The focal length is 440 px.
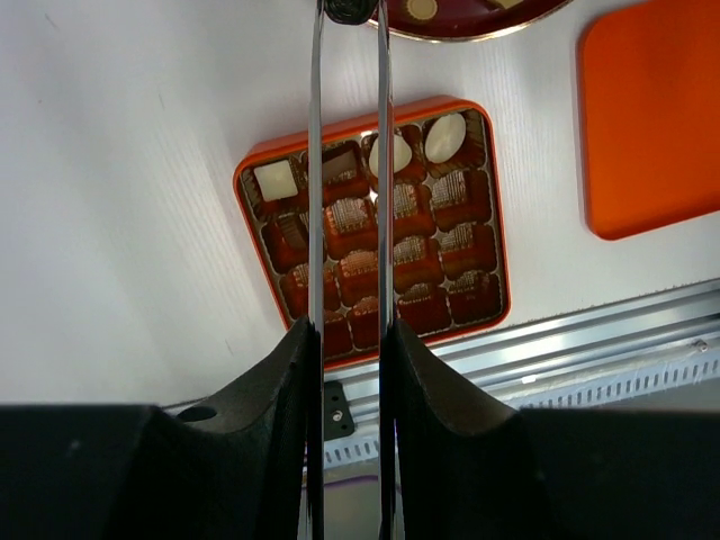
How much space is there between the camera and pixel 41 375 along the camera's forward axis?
0.41m

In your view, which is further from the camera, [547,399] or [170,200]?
[547,399]

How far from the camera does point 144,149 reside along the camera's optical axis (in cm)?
33.8

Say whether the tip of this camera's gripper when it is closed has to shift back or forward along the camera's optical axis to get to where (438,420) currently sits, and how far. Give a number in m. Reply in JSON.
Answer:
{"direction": "back", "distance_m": 0.084}

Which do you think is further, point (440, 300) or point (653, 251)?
point (653, 251)

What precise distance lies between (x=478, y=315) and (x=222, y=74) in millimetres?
276

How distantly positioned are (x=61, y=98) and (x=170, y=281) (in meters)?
0.16

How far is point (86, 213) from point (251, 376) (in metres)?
0.34

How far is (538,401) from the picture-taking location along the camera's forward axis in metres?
0.48

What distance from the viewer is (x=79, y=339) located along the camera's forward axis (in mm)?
401

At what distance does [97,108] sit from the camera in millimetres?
323

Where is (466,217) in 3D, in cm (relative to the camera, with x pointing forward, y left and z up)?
(35.0, -8.3, 4.3)

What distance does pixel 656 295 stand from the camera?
17.31 inches

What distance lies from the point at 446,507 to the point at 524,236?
370 millimetres

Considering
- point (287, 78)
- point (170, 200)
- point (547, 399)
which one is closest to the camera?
point (287, 78)

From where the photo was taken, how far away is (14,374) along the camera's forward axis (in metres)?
0.41

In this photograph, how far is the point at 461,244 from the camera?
381mm

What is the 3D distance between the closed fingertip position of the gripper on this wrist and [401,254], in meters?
0.22

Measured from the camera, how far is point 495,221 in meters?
0.33

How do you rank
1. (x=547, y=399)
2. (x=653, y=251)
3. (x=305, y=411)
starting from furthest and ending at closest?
1. (x=547, y=399)
2. (x=653, y=251)
3. (x=305, y=411)

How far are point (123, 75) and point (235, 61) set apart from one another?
82mm

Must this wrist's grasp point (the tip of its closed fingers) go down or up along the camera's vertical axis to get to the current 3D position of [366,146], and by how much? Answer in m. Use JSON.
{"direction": "up", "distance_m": 0.107}

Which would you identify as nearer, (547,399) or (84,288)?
(84,288)

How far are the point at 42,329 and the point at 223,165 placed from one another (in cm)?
22.9

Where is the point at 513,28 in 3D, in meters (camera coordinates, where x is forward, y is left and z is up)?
(0.302, -0.105, 0.168)

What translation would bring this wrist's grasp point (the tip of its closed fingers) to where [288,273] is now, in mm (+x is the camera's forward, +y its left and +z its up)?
(194, 53, 17)

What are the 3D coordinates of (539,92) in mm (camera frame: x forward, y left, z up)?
(347, -141, 142)
